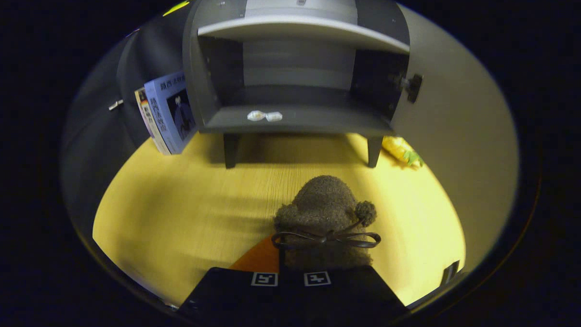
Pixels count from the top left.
The distance from the camera to the yellow wood-grain floor at (172,208) is 0.240m.
Of the spot at (205,74) and the spot at (336,274), the shallower in depth is the spot at (336,274).
In camera coordinates, the spot at (223,86) has a depth of 0.282m.
In camera coordinates, the spot at (391,175) has a depth of 0.316m.
In this image, the depth of the spot at (362,85) is roughly 0.355m.
Between the spot at (192,220) and the spot at (230,253), the one that comes first in depth is the spot at (230,253).
The distance separating the spot at (391,175) and the yellow wood-grain floor at (172,208) is roughly 0.487m.
